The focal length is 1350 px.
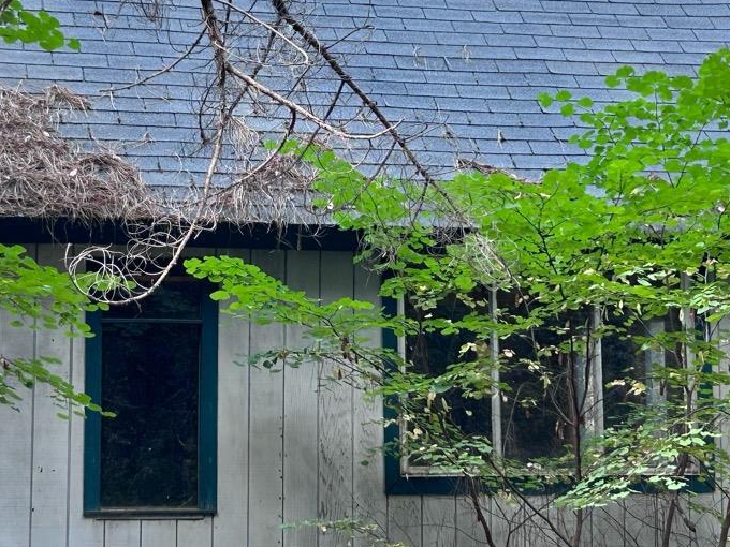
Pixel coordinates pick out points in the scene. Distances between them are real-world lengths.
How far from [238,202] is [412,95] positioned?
291 cm

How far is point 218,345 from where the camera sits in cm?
759

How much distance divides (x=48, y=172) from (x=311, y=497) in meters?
2.33

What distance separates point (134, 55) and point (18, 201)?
184 cm

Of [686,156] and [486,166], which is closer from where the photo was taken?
[686,156]

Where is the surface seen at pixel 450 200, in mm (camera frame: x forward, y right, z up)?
(4936, 303, 266)

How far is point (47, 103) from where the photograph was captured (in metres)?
7.38

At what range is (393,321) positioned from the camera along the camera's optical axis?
21.1ft

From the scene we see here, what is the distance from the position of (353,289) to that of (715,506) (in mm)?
2423

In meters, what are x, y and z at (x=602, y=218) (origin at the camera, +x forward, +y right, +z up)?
(6.20, 1.05, 0.25)

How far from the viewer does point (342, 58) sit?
848 centimetres

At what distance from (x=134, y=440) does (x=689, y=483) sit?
10.4ft

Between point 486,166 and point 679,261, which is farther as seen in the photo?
point 486,166

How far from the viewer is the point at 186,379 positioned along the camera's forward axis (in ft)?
25.1

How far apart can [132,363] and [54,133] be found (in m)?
1.37

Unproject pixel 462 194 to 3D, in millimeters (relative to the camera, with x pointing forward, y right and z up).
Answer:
(6021, 421, 348)

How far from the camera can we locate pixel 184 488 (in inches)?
298

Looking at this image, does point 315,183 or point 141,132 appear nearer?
point 315,183

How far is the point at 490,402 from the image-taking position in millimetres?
8177

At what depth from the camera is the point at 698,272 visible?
23.9 ft

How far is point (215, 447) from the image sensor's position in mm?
7550
